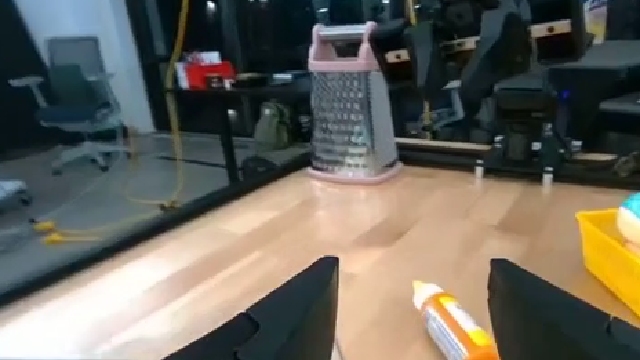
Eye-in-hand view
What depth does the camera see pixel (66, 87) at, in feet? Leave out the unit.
13.1
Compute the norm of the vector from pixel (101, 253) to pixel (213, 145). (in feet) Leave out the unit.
13.2
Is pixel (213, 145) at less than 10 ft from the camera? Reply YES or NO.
NO.
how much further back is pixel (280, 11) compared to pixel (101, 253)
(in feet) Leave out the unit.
10.7
